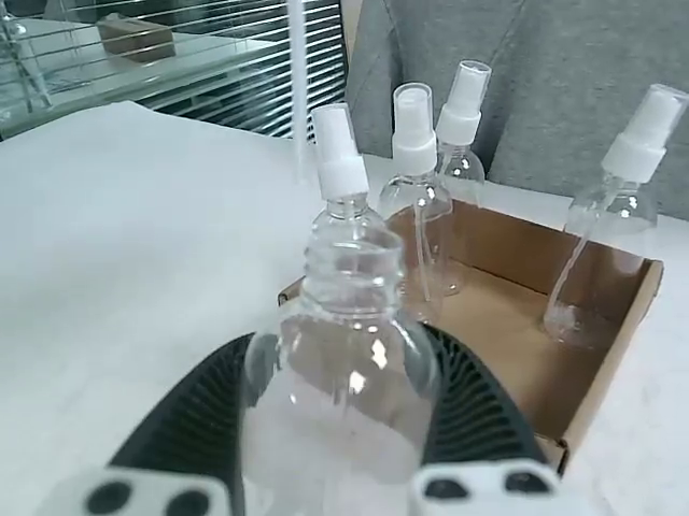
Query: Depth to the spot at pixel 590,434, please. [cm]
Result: 24.7 centimeters
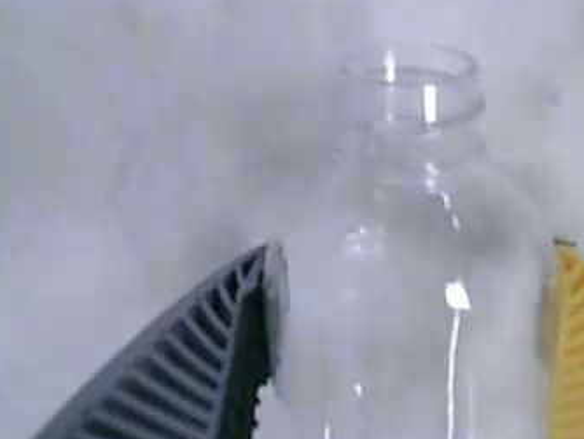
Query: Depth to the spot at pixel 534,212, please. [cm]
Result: 13.2 centimeters
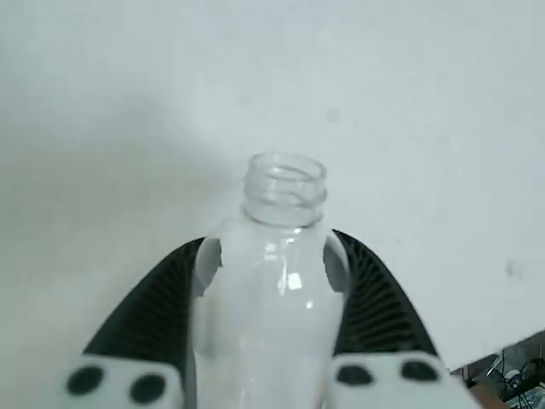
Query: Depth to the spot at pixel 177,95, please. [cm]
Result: 14.0 centimeters
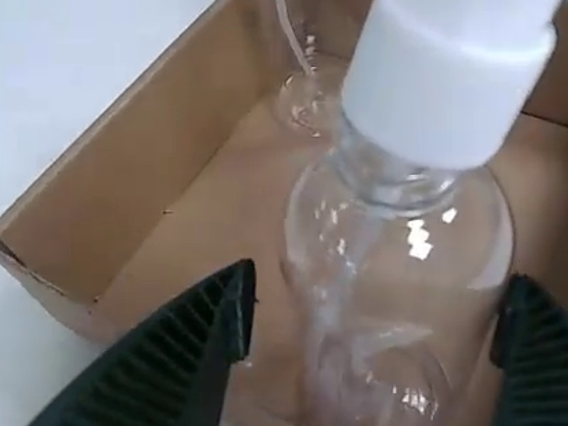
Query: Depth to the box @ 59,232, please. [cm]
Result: 18.0 centimeters
